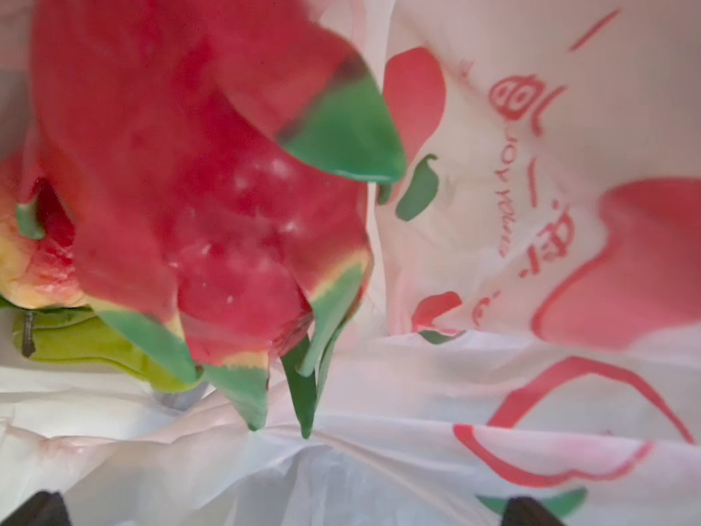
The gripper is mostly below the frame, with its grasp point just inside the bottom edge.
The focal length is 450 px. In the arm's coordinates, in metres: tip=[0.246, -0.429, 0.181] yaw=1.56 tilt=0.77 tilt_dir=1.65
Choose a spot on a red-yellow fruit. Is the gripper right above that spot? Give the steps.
Red-yellow fruit: at (16, 266)
Going straight down, the gripper lands at: (74, 314)
Offset right in the picture ≈ -0.017 m
Offset up in the picture ≈ 0.027 m
Picture right, in the arm's axes = (cos(yaw), sin(yaw)) = (cos(1.56), sin(1.56)) = (0.011, 1.000)
Picture up, in the arm's axes = (-sin(yaw), cos(yaw)) = (-1.000, 0.011)
Move = offset right × picture right + offset up × picture up = -0.017 × (0.011, 1.000) + 0.027 × (-1.000, 0.011) = (-0.027, -0.017) m
Target = tip + move = (0.246, -0.429) + (-0.027, -0.017) = (0.219, -0.446) m
Distance to move = √((-0.027)² + (-0.017)²) = 0.032 m
Lined up (within 0.02 m)? 0.032 ≥ 0.02, so no
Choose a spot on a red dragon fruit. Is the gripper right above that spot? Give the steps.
Red dragon fruit: at (202, 182)
Going straight down, the gripper lands at: (74, 314)
Offset right in the picture ≈ 0.006 m
Offset up in the picture ≈ 0.061 m
Picture right, in the arm's axes = (cos(yaw), sin(yaw)) = (cos(1.56), sin(1.56)) = (0.011, 1.000)
Picture up, in the arm's axes = (-sin(yaw), cos(yaw)) = (-1.000, 0.011)
Move = offset right × picture right + offset up × picture up = 0.006 × (0.011, 1.000) + 0.061 × (-1.000, 0.011) = (-0.061, 0.007) m
Target = tip + move = (0.246, -0.429) + (-0.061, 0.007) = (0.185, -0.422) m
Distance to move = √((-0.061)² + 0.007²) = 0.061 m
Lined up (within 0.02 m)? 0.061 ≥ 0.02, so no
